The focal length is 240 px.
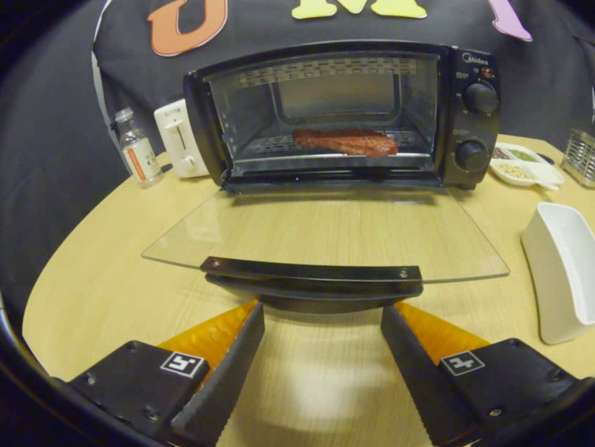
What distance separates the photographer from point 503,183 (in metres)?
0.240

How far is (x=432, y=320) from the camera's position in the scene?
10.5 cm

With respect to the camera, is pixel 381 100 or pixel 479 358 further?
pixel 381 100

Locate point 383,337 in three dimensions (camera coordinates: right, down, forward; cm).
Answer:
(5.6, 9.0, 13.7)

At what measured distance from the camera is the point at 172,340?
0.094m

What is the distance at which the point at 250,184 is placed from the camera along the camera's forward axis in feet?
0.948

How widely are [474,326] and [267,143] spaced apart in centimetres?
35.1

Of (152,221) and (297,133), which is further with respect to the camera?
(152,221)

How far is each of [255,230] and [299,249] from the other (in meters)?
0.065

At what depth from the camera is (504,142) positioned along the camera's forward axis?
350 mm

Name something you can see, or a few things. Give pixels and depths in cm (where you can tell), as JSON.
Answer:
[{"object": "glass door", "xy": [324, 227]}, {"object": "toaster oven", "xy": [343, 117], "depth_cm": 40.4}, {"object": "white dish", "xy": [569, 271]}]

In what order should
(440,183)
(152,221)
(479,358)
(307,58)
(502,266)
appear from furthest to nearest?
(152,221) > (440,183) > (307,58) > (502,266) > (479,358)

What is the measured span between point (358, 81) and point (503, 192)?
323 mm

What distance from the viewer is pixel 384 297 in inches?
4.77

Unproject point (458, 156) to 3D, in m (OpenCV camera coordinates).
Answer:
(0.169, -0.080, 0.200)

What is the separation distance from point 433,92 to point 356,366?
0.291 m

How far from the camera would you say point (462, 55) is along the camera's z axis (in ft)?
0.391

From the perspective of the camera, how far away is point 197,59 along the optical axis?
1.567 ft
